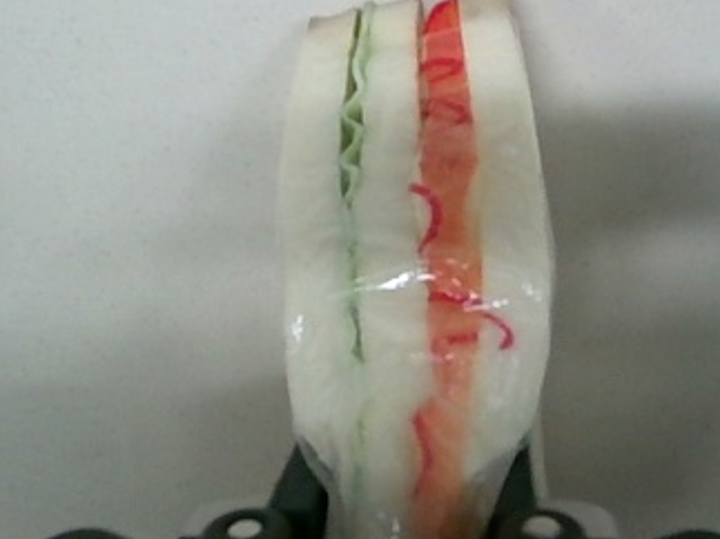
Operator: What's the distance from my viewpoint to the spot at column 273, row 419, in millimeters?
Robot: Roughly 237 mm
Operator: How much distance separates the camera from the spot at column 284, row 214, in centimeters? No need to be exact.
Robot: Roughly 15 cm
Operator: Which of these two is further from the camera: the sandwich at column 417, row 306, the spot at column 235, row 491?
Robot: The spot at column 235, row 491
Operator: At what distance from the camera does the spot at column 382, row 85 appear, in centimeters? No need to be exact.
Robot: Roughly 16 cm
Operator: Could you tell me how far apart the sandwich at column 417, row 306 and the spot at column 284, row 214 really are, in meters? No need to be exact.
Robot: Roughly 0.03 m
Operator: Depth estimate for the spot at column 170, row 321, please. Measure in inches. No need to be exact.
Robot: Roughly 9 in
